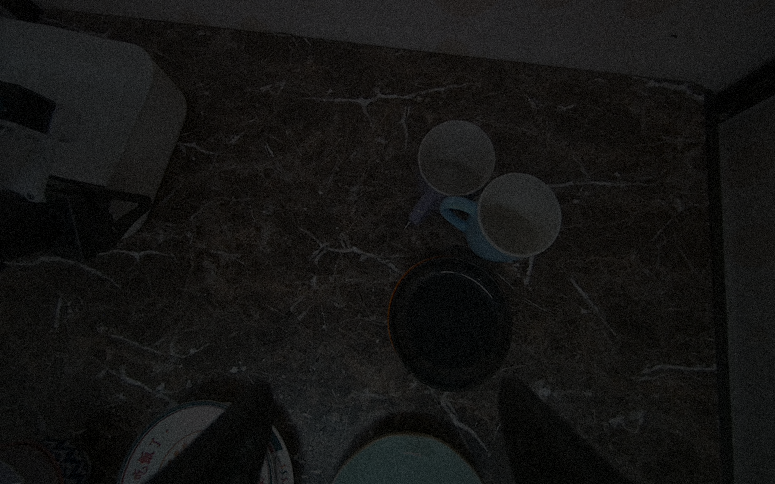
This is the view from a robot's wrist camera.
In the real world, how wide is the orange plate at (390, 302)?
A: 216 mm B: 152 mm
B

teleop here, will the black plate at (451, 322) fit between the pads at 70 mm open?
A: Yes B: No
B

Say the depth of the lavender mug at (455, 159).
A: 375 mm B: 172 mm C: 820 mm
A

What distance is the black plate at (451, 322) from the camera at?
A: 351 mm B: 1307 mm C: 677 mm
A

